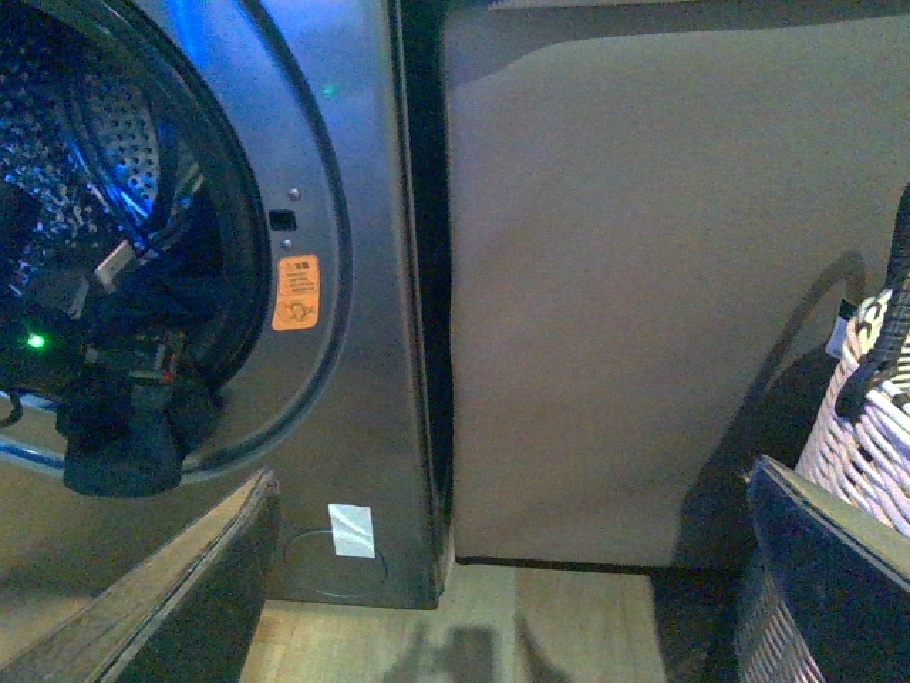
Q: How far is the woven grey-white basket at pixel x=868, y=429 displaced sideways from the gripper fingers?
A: 20.9 cm to the right
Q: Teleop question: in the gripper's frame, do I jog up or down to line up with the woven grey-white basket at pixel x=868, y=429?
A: down
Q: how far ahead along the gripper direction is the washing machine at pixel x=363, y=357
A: 31.6 cm
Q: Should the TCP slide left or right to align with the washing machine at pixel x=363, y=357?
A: left
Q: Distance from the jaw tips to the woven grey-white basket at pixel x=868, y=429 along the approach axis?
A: 16.0 cm
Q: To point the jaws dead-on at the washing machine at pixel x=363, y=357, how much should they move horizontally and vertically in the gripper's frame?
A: 8.3 cm to the left; 16.6 cm down
